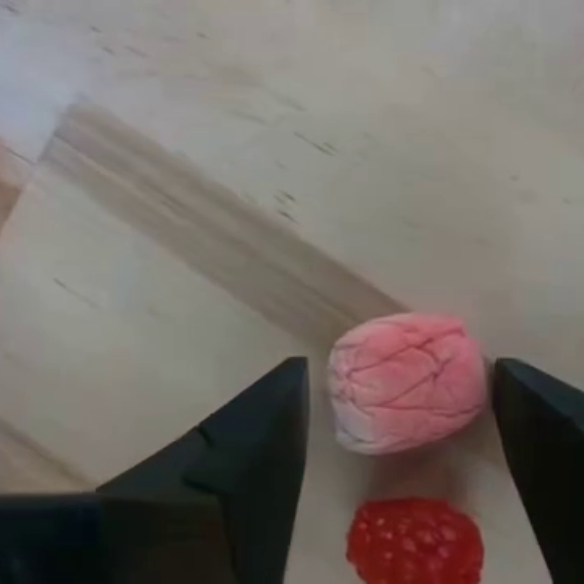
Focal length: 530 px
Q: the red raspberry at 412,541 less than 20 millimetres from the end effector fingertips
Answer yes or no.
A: no
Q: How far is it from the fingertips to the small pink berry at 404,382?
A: about 0.8 centimetres
